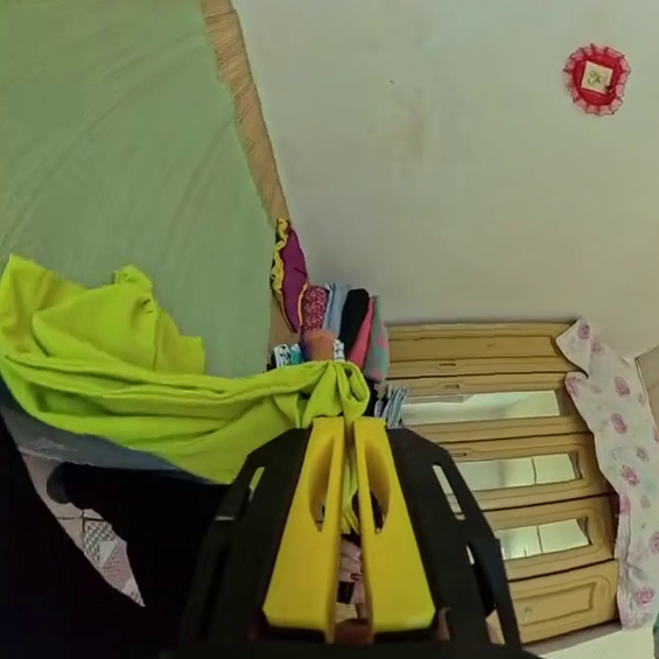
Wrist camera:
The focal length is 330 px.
Operator: Is the point at (631, 301) or the point at (279, 265) the nearer one?
Robot: The point at (279, 265)
Operator: Is the point at (630, 343) or the point at (595, 629) the nearer one?
Robot: The point at (595, 629)
Operator: Is the point at (443, 310) or the point at (416, 272) the nearer one?
Robot: The point at (416, 272)
Operator: How far off is the point at (630, 343) from the point at (555, 444) (feet)?
Robot: 5.0 feet
Operator: Range to the point at (555, 444) (feet)?
Robot: 5.8 feet
